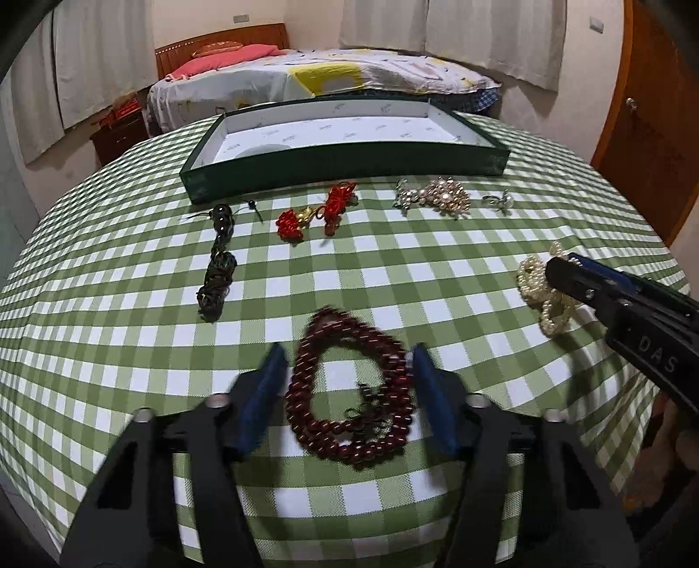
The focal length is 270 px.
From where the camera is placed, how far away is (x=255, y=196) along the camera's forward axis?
0.214 m

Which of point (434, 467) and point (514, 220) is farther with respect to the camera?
point (514, 220)

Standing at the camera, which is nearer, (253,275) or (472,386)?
(472,386)

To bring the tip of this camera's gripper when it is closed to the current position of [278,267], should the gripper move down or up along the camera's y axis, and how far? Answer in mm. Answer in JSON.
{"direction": "up", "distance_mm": 44}

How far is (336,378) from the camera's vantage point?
0.390 feet

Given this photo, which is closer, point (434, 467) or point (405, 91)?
point (434, 467)

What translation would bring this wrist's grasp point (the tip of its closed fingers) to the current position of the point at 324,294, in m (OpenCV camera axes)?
(-0.013, -0.028, 0.019)

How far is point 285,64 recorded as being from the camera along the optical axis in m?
0.573

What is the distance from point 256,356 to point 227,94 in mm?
877

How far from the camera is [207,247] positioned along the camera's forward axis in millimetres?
175

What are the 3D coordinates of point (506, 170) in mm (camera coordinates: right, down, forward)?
(192, -137, 269)

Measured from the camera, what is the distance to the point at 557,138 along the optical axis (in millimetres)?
1081

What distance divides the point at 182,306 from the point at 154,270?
5.1cm

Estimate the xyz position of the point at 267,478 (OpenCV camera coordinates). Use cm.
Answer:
(-3.5, 8.3, 8.7)

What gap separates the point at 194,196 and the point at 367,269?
6.66 inches

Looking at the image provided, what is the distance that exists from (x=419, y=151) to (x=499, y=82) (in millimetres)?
1640

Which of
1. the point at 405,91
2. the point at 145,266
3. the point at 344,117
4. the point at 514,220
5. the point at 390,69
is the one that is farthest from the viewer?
the point at 405,91

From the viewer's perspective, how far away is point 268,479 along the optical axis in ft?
0.285

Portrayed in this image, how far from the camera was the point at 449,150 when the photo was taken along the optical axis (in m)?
0.220

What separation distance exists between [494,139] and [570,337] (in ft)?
0.772

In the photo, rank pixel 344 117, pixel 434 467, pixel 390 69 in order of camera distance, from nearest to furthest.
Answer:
pixel 434 467 < pixel 344 117 < pixel 390 69

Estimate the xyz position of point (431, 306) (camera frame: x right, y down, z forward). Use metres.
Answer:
(0.046, 0.013, 0.145)

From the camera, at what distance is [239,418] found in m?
0.070

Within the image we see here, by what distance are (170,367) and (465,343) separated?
15.9cm

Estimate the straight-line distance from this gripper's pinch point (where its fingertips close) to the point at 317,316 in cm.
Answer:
2.4

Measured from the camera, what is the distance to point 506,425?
6.1 cm

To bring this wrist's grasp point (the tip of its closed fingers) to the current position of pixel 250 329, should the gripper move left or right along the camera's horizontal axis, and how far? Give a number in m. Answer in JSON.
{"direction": "left", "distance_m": 0.052}
